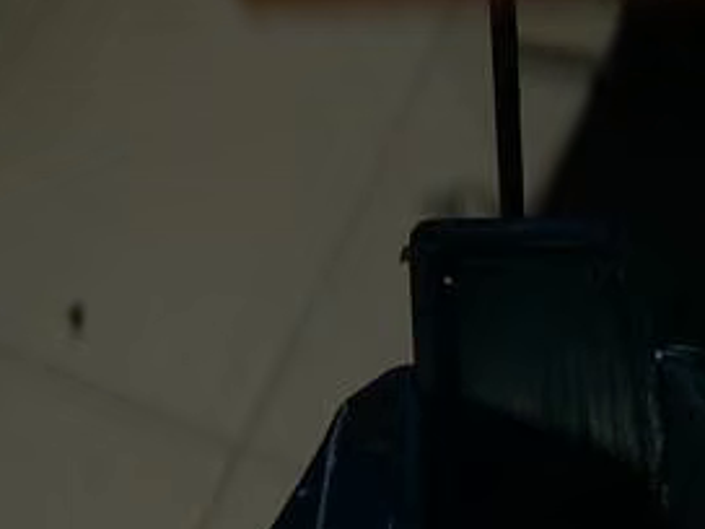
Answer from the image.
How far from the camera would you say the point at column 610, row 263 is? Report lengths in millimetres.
Roughly 102 millimetres.

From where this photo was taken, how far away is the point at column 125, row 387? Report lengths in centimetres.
The depth is 109.0 centimetres.

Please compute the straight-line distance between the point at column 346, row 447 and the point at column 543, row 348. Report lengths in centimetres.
Approximately 2.4 centimetres.

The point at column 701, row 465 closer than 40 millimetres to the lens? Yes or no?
no

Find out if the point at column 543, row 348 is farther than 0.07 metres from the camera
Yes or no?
yes

